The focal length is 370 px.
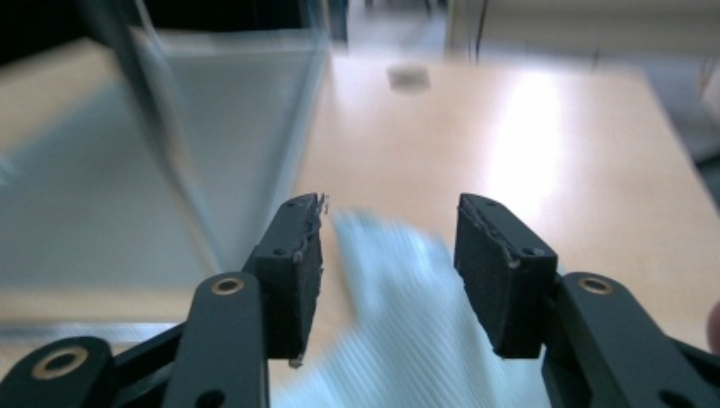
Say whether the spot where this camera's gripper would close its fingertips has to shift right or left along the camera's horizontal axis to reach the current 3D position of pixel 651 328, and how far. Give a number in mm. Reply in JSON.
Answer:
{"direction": "right", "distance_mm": 35}

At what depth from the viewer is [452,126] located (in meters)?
0.376

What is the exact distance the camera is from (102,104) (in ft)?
1.555

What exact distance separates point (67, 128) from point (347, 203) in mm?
364

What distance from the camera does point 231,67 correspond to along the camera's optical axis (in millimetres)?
567

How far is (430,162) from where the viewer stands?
0.323m

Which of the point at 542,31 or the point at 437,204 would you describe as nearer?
the point at 437,204

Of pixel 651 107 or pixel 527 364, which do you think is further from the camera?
pixel 651 107

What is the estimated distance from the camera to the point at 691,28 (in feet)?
3.994

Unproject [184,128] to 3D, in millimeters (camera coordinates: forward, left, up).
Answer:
(405, 193, 83)

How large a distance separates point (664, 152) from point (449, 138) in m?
0.185

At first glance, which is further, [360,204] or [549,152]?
[549,152]

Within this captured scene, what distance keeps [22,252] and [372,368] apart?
0.262m

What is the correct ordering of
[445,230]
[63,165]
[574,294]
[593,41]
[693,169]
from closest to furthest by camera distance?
[574,294]
[445,230]
[693,169]
[63,165]
[593,41]

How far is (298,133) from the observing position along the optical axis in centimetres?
38.1

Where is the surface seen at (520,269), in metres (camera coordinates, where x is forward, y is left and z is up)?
(0.069, -0.030, -0.012)

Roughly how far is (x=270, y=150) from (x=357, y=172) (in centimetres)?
9.6

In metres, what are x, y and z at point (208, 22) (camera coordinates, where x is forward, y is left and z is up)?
(1.388, 0.572, 0.683)

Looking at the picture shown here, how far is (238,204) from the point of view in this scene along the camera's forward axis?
0.291 metres

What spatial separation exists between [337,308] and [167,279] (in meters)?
0.112

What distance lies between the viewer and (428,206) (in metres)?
0.276

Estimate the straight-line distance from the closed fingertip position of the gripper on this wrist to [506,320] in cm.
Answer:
4.8

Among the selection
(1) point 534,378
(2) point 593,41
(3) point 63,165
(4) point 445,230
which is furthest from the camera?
(2) point 593,41

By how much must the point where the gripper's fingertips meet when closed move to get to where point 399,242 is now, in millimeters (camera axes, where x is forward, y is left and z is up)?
(133, -18, -19)

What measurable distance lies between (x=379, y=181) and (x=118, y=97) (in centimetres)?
40.5

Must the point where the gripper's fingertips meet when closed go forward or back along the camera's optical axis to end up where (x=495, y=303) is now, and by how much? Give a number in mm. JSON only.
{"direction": "back", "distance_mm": 35}

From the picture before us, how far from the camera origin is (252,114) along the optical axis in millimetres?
423
